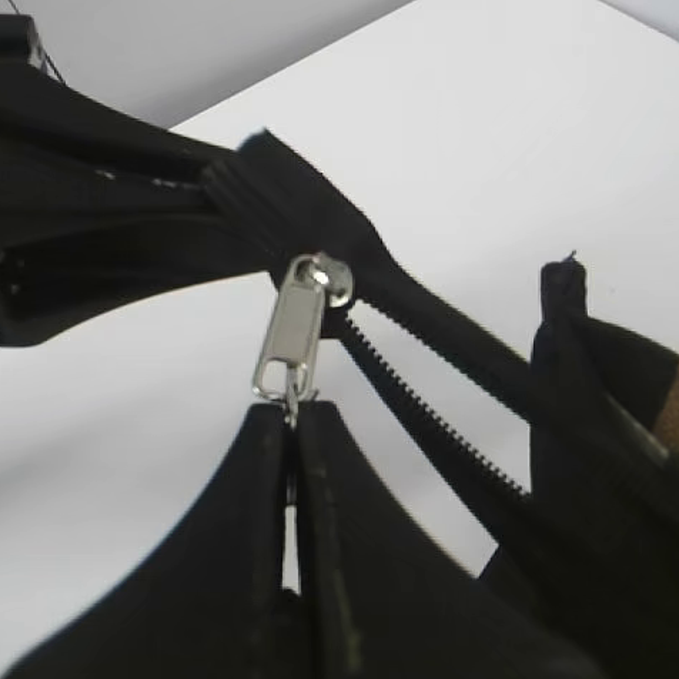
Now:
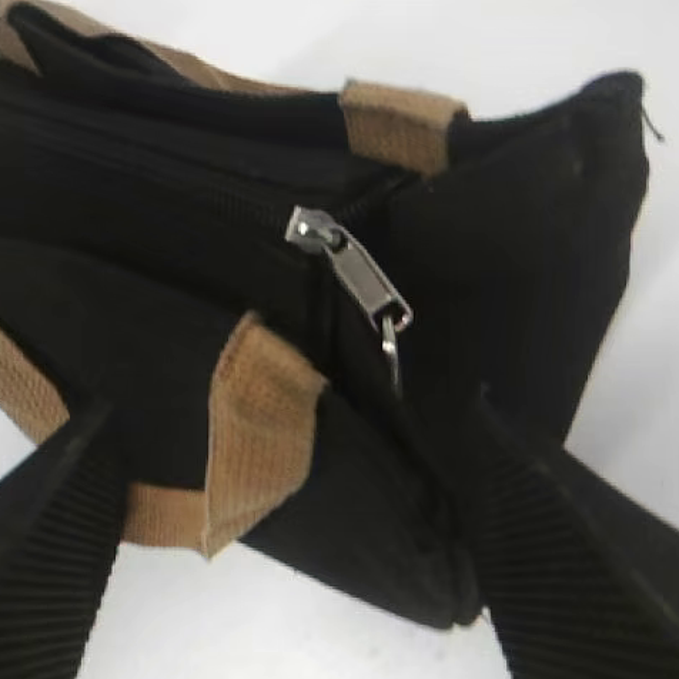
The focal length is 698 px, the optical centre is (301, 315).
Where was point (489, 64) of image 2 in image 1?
out of view
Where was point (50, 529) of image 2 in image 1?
on the gripper
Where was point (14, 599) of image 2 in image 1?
on the gripper
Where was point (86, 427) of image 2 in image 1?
on the gripper
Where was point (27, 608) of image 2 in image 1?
on the gripper
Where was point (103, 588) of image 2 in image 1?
on the gripper
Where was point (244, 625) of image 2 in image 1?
out of view
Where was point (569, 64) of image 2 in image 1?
out of view
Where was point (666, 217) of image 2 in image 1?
out of view
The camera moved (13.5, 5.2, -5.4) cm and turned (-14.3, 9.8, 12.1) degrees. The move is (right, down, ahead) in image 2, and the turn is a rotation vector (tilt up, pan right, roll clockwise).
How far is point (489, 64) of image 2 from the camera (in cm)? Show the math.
In image 1: out of view, so can't triangulate
Depth: about 36.0 cm
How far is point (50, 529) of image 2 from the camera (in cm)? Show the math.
In image 1: it moves with the camera, so can't triangulate
Depth: about 8.8 cm
